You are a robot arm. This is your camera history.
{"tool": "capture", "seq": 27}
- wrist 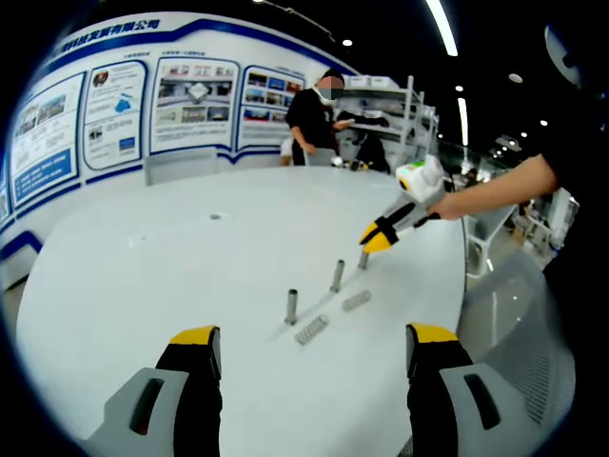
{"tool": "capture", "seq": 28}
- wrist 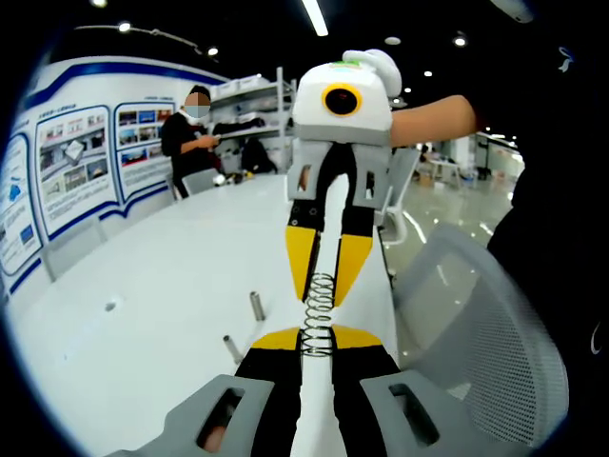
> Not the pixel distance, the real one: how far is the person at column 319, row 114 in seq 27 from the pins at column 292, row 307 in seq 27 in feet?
5.4
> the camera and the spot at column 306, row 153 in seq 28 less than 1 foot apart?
yes
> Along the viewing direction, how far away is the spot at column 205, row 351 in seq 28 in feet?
0.8
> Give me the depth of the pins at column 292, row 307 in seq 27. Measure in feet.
0.8
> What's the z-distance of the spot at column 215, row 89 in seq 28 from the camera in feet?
6.7
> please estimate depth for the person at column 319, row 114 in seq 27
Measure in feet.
4.8
